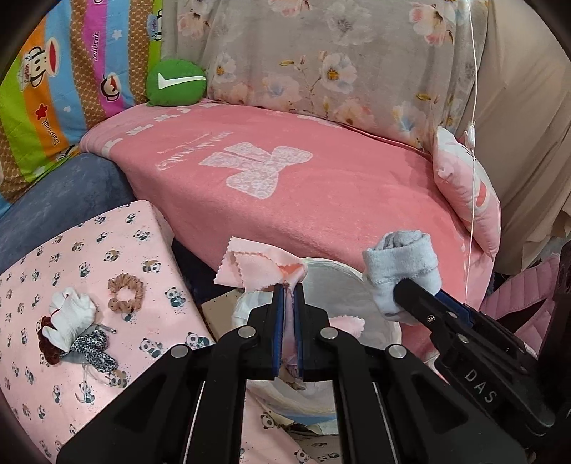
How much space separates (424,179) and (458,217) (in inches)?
6.73

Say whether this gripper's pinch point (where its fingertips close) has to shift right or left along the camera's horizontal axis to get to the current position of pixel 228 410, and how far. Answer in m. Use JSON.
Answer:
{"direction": "left", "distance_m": 0.016}

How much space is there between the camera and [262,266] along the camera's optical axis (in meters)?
0.126

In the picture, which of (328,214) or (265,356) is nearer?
(265,356)

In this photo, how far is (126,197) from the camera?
2.114 ft

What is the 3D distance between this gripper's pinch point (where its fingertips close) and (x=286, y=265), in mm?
16

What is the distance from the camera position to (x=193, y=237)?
1.710 ft

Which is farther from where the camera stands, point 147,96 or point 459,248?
point 147,96

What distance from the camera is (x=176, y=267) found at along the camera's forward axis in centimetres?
34.1

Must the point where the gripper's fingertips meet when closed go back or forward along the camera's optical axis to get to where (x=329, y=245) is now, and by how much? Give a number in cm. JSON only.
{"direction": "forward", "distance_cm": 24.2}

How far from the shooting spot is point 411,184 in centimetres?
56.0

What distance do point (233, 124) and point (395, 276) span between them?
773 mm

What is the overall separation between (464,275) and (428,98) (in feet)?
2.191

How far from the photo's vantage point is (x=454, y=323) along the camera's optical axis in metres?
0.079

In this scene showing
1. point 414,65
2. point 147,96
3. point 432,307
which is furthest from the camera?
point 147,96

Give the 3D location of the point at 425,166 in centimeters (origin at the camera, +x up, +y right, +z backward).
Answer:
(25.9, 51.7, -69.6)

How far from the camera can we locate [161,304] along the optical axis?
0.274 m

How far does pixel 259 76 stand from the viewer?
2.698ft

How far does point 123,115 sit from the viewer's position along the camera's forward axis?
718 millimetres

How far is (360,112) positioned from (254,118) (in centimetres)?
43.4

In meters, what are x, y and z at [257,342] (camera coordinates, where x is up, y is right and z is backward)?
(-0.040, -0.012, -0.074)

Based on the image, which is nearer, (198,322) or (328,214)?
(198,322)

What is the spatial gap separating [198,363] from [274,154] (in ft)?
1.855

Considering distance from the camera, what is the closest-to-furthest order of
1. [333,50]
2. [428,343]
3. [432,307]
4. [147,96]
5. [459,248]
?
[432,307] → [428,343] → [459,248] → [333,50] → [147,96]

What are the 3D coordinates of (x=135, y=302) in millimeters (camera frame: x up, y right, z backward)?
(-101, -229, -254)

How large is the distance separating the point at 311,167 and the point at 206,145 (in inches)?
12.19

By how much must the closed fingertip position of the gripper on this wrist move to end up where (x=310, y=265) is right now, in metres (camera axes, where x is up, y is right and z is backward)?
(-0.018, 0.033, -0.235)
